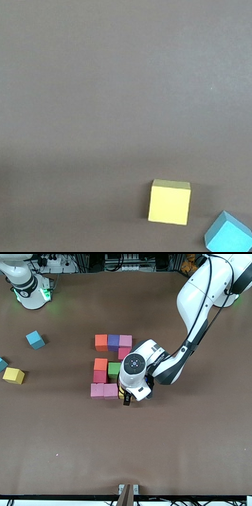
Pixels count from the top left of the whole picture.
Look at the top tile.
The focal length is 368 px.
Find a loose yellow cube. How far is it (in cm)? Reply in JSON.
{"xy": [170, 202], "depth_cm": 59.3}
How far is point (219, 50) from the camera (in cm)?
62.7
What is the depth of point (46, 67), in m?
0.632
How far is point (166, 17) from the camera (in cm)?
62.2
